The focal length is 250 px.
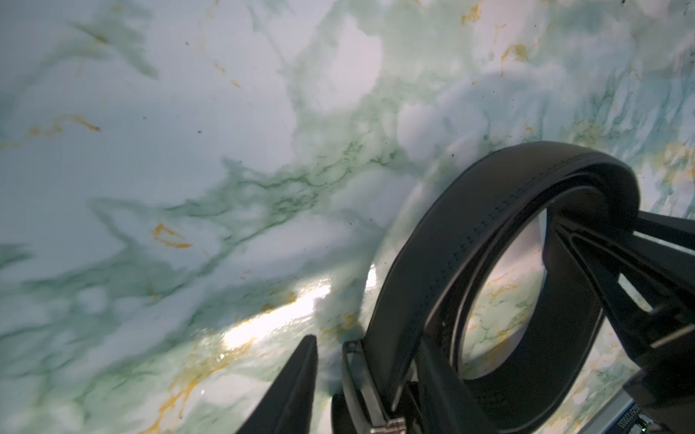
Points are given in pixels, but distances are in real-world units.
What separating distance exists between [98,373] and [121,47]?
0.333ft

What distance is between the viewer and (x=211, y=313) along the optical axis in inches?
4.08

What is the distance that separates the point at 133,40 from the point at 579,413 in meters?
0.46

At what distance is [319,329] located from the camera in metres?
0.12

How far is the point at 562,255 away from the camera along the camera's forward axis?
172mm

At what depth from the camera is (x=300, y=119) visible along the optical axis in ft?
0.33

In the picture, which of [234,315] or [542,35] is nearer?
[234,315]

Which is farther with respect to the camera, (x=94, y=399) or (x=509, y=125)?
(x=509, y=125)

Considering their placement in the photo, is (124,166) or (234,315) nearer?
(124,166)

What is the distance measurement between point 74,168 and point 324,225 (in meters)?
0.08

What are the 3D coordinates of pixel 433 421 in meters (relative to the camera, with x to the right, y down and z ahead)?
(0.026, 0.059, 0.078)

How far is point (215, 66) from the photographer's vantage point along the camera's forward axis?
8.6cm

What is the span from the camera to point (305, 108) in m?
0.10

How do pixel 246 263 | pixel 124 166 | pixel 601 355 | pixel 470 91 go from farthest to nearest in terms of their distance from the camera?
1. pixel 601 355
2. pixel 470 91
3. pixel 246 263
4. pixel 124 166

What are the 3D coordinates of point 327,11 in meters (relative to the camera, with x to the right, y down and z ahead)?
(-0.008, -0.074, 0.095)

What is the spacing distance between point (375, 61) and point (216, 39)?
0.06 metres

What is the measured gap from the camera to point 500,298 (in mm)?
176

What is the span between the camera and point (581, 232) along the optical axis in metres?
0.14

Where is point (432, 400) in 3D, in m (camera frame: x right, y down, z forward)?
(0.025, 0.051, 0.075)

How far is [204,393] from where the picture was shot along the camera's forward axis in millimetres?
110

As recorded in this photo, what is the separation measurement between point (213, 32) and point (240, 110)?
23mm

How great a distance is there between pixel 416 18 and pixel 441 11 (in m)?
0.01

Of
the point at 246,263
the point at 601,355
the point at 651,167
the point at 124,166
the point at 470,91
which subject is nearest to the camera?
the point at 124,166
